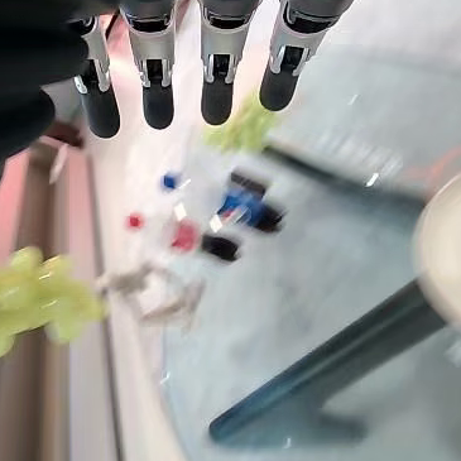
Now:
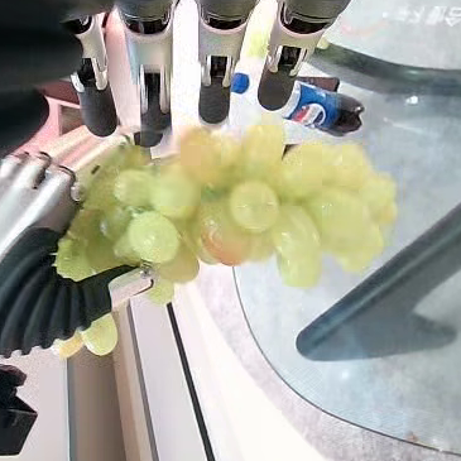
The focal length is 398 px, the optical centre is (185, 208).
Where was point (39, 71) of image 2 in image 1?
on the gripper
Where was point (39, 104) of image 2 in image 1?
on the gripper
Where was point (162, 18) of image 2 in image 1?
on the gripper
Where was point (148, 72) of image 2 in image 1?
on the gripper
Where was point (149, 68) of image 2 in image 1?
on the gripper
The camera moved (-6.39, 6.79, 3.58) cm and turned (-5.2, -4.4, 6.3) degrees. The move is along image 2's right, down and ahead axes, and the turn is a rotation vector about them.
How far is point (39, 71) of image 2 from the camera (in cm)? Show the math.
Match in image 1: it moves with the camera, so can't triangulate
Depth by eye ≈ 6.4 cm
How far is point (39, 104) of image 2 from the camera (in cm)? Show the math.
Match in image 1: it moves with the camera, so can't triangulate
Depth by eye ≈ 6.9 cm
